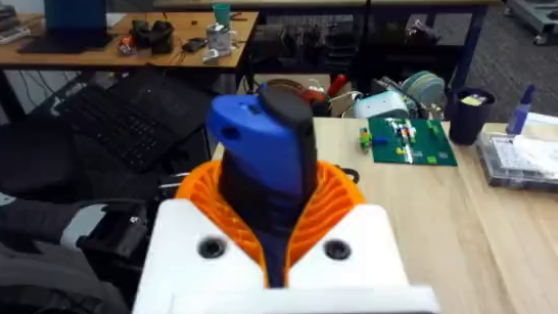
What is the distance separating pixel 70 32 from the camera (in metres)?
1.735

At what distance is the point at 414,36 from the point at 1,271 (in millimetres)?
2750

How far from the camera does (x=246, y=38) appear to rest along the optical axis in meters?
1.626

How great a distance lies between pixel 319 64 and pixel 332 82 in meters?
1.650

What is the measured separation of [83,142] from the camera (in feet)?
7.861

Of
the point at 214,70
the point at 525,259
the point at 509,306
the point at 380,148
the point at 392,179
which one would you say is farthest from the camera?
the point at 214,70

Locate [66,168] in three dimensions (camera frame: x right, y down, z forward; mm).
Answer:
(-862, 46, 1486)

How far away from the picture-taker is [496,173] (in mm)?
701

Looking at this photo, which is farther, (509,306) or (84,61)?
(84,61)

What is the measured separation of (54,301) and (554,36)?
4397 millimetres

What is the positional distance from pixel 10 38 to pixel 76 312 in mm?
1279

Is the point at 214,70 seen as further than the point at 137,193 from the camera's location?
No

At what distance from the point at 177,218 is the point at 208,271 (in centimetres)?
3.2

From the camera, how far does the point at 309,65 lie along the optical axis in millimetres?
2809

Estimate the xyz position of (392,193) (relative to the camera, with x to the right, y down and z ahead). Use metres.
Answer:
(0.209, 0.068, 0.699)

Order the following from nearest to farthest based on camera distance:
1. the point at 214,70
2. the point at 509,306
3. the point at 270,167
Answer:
1. the point at 270,167
2. the point at 509,306
3. the point at 214,70

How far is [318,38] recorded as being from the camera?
2.995 meters

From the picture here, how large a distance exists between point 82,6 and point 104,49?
1.150 ft

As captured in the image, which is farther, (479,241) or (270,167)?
(479,241)

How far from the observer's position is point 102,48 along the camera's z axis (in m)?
1.566

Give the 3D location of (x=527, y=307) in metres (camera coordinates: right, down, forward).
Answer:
(0.336, 0.203, 0.523)

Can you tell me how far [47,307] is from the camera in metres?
1.499

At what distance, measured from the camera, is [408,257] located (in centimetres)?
59.0
